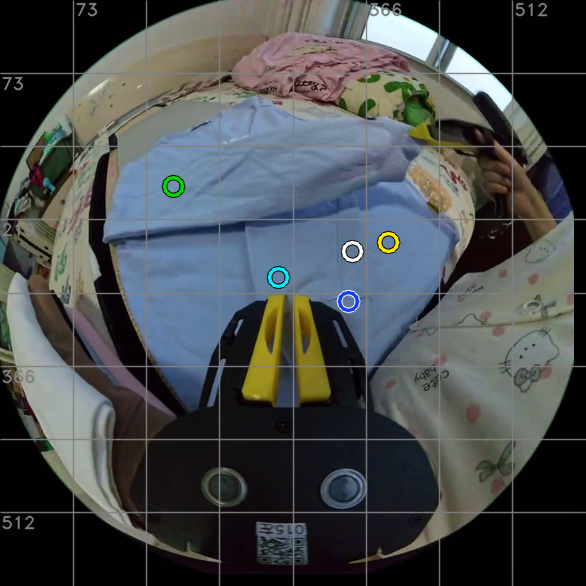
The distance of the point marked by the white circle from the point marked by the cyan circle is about 0.13 m.
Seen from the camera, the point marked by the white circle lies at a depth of 0.25 m.
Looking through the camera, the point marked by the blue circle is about 0.23 m away.
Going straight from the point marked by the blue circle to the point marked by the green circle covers 0.40 m.
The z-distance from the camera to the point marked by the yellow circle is 0.27 m.
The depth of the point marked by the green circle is 0.26 m.
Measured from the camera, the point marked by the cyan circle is 0.23 m away.
